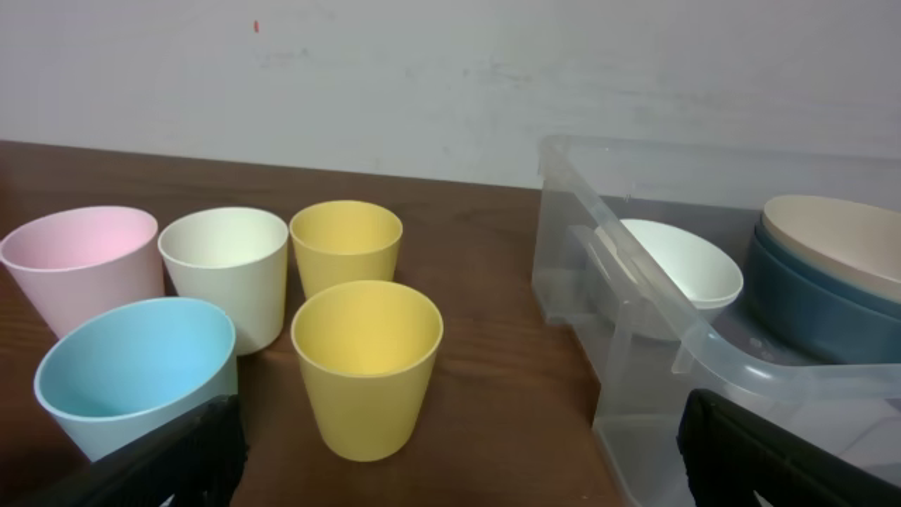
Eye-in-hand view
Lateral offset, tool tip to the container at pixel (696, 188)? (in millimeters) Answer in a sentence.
Laterally, the container at pixel (696, 188) lies away from the gripper tips by 214 mm to the right.
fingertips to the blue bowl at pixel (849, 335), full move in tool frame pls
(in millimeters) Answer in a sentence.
The TCP reaches the blue bowl at pixel (849, 335) after a tool-frame translation of 293 mm to the right, 129 mm down and 204 mm forward.
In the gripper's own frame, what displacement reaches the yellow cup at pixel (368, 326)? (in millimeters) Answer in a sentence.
In the end effector's own frame, reaching the yellow cup at pixel (368, 326) takes a move of 51 mm to the left, 86 mm down and 155 mm forward.
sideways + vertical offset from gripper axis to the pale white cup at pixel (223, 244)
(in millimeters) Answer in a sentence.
The sideways and vertical offset from the gripper's axis to the pale white cup at pixel (223, 244) is 164 mm to the left and 64 mm down.
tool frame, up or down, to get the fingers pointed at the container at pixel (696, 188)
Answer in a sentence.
To aim directly at the container at pixel (696, 188), the end effector must shift, in its own frame, down.
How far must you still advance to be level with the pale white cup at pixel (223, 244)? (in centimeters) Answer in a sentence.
Depth-wise, along the approach, the pale white cup at pixel (223, 244) lies in front of the fingers by 22.3 cm.
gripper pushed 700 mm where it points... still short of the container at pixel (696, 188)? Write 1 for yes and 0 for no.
0
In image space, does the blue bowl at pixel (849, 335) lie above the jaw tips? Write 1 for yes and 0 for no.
1.
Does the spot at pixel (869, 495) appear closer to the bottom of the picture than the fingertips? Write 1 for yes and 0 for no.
1.
